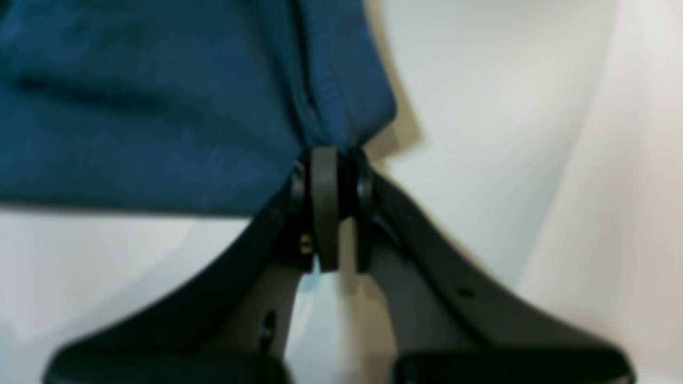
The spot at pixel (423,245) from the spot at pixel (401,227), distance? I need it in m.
About 0.008m.
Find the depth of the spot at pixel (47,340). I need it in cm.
The camera is 10.5cm from the spot at pixel (47,340).
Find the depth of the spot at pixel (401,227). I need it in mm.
76mm or so.
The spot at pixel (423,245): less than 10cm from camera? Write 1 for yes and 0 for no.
1
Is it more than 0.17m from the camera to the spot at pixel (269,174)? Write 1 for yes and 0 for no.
0
